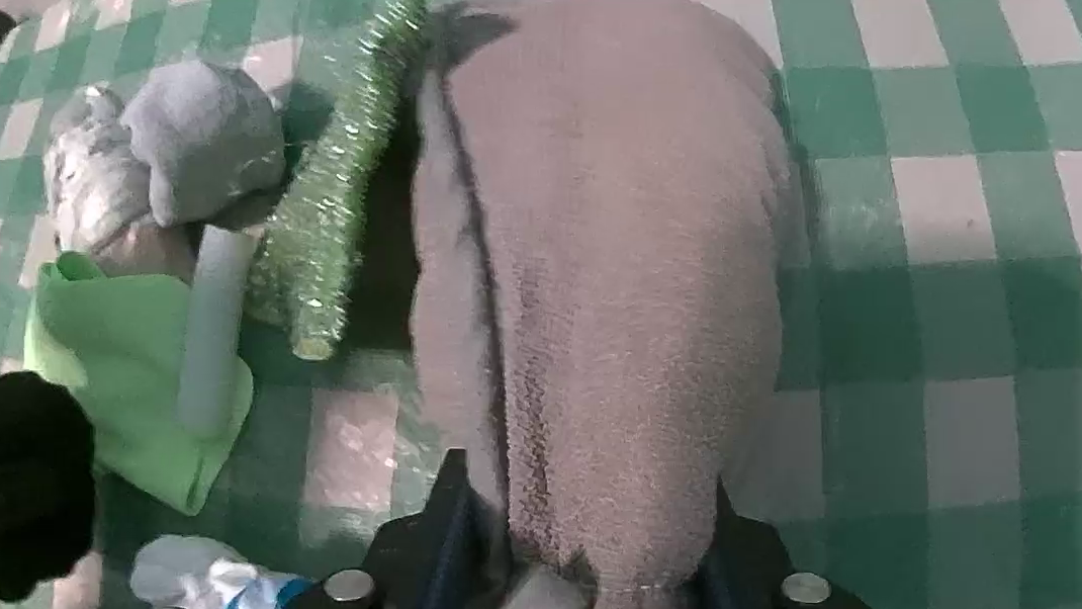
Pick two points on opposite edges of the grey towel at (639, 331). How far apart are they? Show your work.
Physical span ≈ 7.0 cm
Edge pixels: (413, 321), (778, 338)
Span in the image = sqrt((778 - 413)^2 + (338 - 321)^2) = 365 px
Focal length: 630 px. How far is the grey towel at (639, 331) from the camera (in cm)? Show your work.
Distance from the camera = focal length * physical span / span in the image = 630 * 7.0 / 365 = 12.1 cm
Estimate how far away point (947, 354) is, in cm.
15.5
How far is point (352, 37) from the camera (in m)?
0.214
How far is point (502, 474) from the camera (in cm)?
10.0
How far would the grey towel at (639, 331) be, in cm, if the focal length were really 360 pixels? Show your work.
Distance from the camera = focal length * physical span / span in the image = 360 * 7.0 / 365 = 6.9 cm
